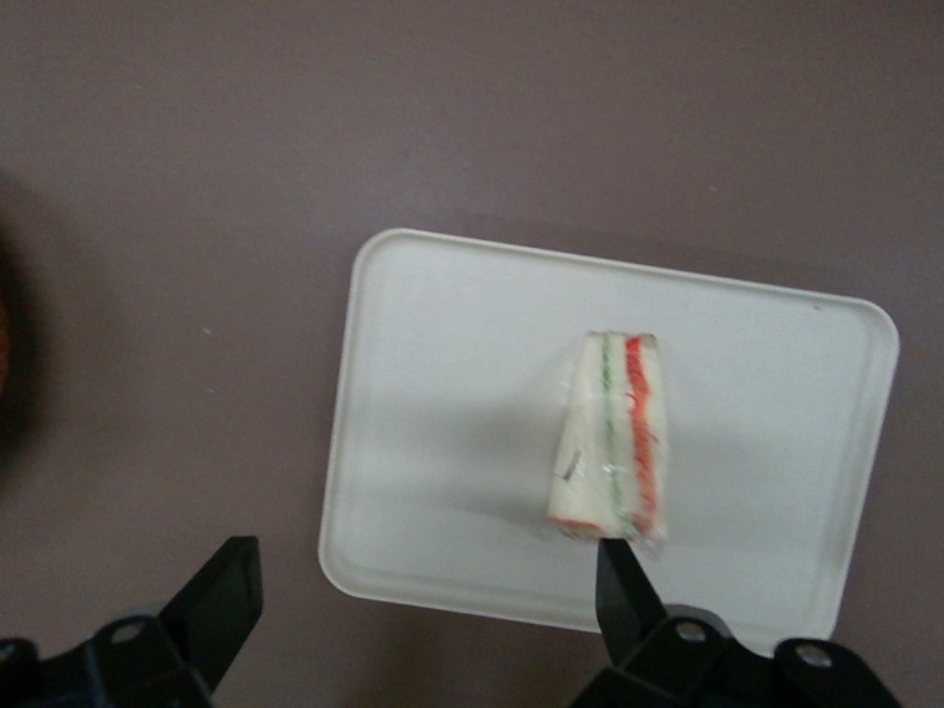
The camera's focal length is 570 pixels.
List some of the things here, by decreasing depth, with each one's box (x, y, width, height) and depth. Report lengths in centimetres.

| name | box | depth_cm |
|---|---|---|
| white plastic tray | [320, 229, 578, 423] | 40.4 |
| wrapped sandwich | [549, 332, 119, 212] | 33.1 |

